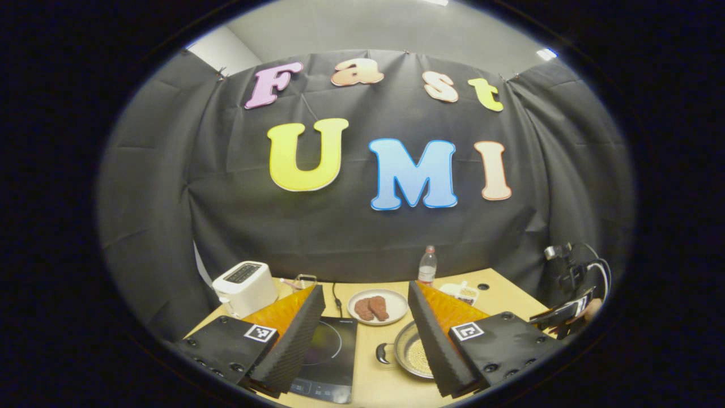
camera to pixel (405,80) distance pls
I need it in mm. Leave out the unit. 685
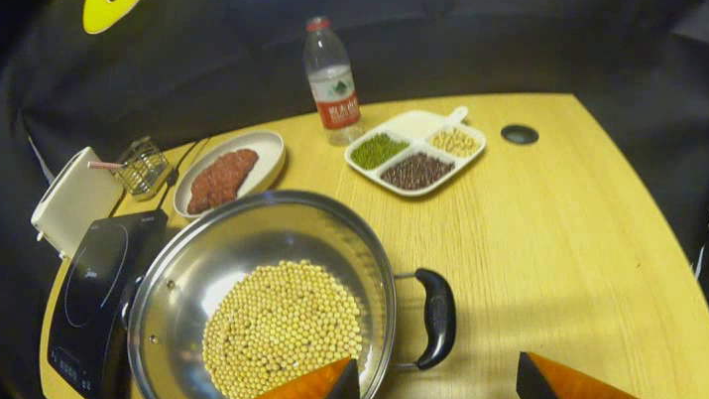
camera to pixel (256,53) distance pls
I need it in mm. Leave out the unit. 520
